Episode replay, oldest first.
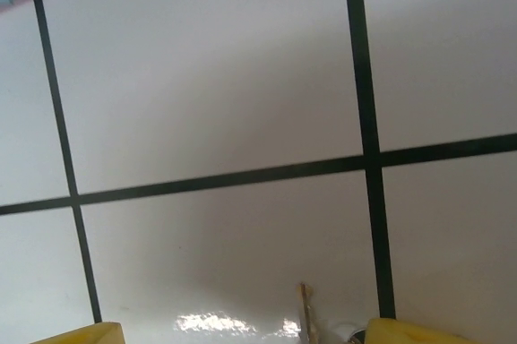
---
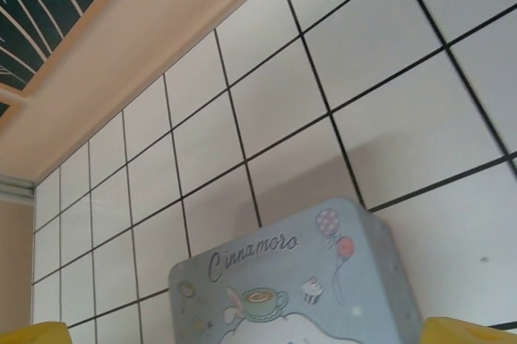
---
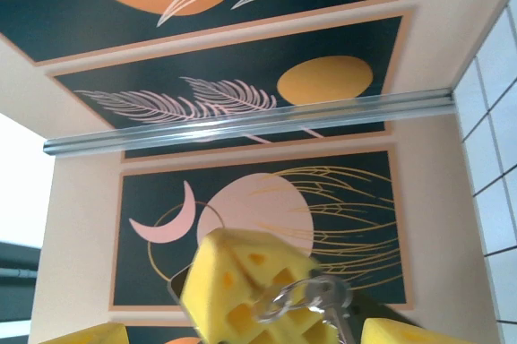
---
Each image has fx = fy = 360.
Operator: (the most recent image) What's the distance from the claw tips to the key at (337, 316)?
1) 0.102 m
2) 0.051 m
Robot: 2)
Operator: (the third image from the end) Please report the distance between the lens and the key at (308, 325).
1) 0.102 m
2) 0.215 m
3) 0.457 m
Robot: 1)
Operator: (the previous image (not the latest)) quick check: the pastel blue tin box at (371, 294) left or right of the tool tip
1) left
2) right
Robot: 2)
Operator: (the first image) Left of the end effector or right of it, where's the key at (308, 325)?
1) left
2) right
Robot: 2)
